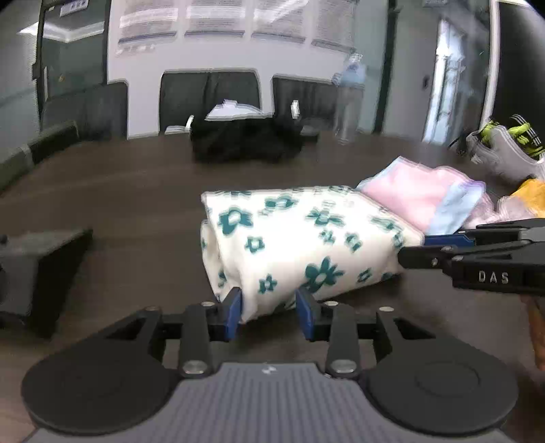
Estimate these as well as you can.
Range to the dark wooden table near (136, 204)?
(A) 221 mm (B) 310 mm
(B) 310 mm

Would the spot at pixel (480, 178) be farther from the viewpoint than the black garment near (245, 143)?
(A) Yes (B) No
(A) Yes

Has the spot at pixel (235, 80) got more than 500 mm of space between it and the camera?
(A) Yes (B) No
(A) Yes

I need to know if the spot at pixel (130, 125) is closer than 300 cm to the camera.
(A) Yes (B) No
(A) Yes

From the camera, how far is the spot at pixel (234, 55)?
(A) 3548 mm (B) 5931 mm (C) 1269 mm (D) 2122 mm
(D) 2122 mm

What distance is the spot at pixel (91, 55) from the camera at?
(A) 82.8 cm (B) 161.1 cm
(B) 161.1 cm

